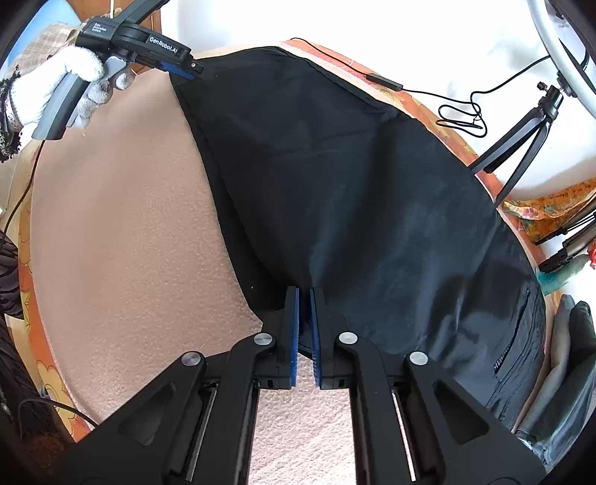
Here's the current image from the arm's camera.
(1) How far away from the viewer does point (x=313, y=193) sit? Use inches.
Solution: Point (x=313, y=193) sits about 7 in away.
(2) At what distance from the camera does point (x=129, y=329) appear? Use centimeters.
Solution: Somewhere near 11 cm.
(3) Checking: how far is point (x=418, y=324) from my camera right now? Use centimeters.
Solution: Depth: 14 cm.
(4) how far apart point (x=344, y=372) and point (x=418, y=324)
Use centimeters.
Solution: Somewhere around 11 cm.
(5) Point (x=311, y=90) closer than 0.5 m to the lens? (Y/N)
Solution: Y
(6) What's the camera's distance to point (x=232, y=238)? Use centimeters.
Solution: Approximately 15 cm.
